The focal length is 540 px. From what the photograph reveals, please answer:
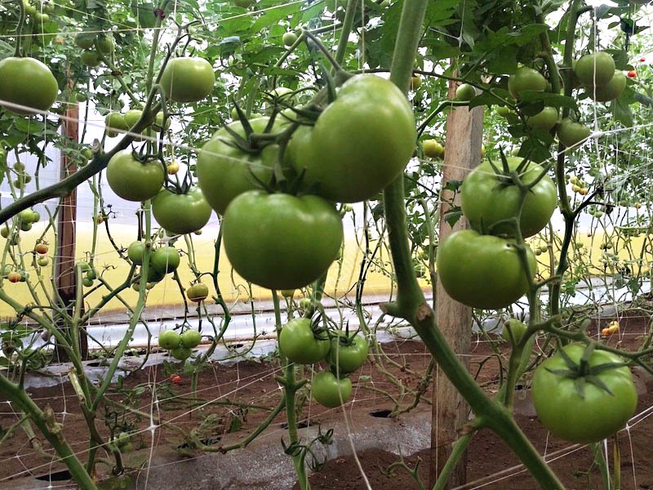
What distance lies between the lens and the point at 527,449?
0.48 m

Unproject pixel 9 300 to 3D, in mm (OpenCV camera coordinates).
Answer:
(-910, 160, 1552)

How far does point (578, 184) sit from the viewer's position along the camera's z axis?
269 cm

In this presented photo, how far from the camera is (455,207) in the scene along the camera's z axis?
853mm

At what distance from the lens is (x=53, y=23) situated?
4.25ft

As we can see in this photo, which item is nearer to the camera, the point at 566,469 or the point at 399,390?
the point at 566,469

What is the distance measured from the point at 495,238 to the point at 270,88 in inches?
30.8

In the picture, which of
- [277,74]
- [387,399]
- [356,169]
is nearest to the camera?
[356,169]

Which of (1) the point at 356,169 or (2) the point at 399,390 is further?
(2) the point at 399,390

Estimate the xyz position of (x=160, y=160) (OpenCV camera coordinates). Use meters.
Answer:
(-0.22, -0.11, 0.71)

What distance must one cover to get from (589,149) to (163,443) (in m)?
2.33

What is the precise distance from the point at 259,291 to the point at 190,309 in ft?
1.76

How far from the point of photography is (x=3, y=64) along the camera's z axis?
674 millimetres

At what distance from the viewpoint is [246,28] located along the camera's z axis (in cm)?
101

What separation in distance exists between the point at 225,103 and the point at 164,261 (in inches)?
29.2

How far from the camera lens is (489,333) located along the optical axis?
3.71m

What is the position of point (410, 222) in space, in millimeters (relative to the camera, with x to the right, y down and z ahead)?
(362, -97, 2342)

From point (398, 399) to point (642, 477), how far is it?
0.84 m

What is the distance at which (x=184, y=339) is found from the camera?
1.68 meters

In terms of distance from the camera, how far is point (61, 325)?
10.1 ft

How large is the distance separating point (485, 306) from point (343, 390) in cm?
67

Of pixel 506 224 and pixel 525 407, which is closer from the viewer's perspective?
pixel 506 224

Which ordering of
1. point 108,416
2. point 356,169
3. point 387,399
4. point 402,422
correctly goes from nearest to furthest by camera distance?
point 356,169 < point 108,416 < point 402,422 < point 387,399
